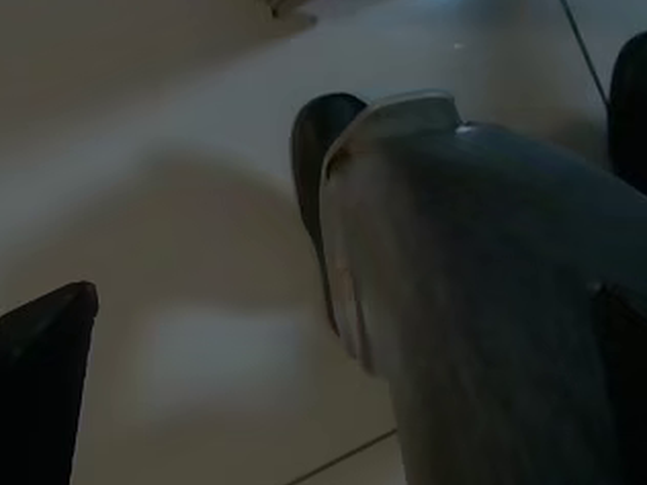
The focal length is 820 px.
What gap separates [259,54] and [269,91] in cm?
2.6

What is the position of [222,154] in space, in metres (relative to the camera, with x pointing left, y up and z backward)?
(0.070, 0.061, -0.562)

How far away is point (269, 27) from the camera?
1.800 ft

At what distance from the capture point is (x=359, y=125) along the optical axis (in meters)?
0.333

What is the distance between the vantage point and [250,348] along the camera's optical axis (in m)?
0.590

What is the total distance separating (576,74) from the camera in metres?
0.580

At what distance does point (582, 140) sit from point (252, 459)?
0.333m

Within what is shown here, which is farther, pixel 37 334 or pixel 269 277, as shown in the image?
pixel 269 277

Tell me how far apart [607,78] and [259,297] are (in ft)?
0.955

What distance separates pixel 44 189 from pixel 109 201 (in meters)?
0.044

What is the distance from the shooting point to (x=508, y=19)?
565 millimetres

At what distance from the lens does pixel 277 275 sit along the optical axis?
1.913 ft

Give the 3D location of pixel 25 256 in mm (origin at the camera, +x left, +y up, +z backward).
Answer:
(204, -10, -552)

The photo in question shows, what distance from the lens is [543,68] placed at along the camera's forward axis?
22.65 inches

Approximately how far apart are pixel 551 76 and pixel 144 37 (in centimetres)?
28.2

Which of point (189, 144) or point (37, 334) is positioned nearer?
point (37, 334)

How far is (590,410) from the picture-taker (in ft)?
0.390

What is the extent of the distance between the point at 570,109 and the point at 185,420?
13.91 inches

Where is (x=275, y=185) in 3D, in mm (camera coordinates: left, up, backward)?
(34, 40, -571)

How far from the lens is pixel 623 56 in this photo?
1.898ft
